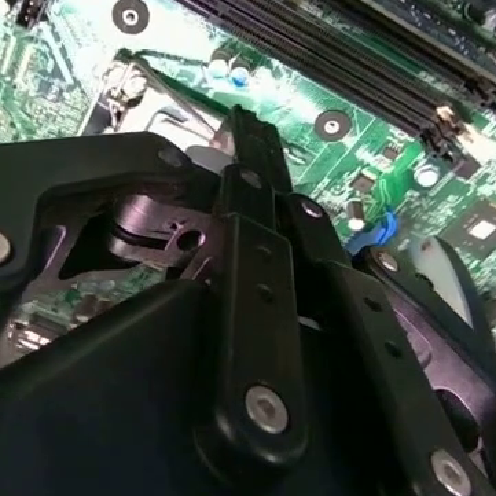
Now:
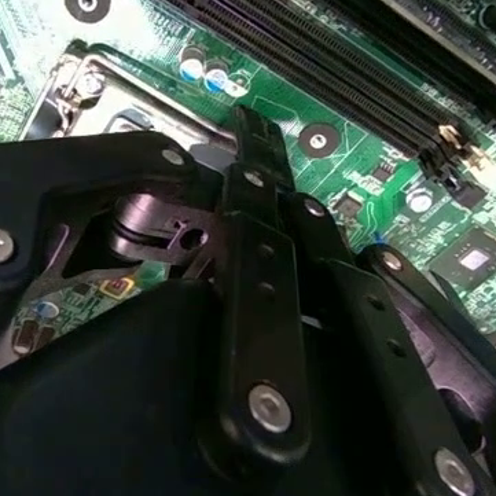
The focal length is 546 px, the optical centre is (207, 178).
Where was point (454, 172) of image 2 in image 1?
[450, 147]
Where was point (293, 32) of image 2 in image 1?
[302, 32]
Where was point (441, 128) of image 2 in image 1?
[439, 110]
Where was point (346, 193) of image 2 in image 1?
[360, 171]
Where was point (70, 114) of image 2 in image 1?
[118, 113]
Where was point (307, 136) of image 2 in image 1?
[321, 123]
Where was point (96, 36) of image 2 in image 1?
[139, 45]
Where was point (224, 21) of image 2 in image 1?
[244, 27]
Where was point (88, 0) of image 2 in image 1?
[131, 16]
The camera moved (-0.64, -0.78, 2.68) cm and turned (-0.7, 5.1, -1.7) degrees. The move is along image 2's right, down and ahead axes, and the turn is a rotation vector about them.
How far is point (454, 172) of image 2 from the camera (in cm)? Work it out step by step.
In image 1: (450, 147)
Lens distortion: small
With the camera's turn undone = (450, 147) rotated by (0.7, -5.1, 1.7) degrees = (395, 148)
Disparity in x = 395 - 454 = -59 px
Pixels from centre = 395 - 207 = 188 px
Depth = (focal length × move right - pixels from centre × move ahead) / disparity = (546 × (-0.64) - 188 × 2.68) / (-59) = (-349.44 - 503.84) / (-59) = -853.28 / (-59) = 14.5 cm
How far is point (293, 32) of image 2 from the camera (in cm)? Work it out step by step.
In image 1: (302, 32)
Lens distortion: small
With the camera's turn undone = (302, 32) rotated by (0.7, -5.1, 1.7) degrees = (257, 29)
Disparity in x = 257 - 293 = -36 px
Pixels from centre = 257 - 207 = 50 px
Depth = (focal length × move right - pixels from centre × move ahead) / disparity = (546 × (-0.64) - 50 × 2.68) / (-36) = (-349.44 - 134) / (-36) = -483.44 / (-36) = 13.4 cm
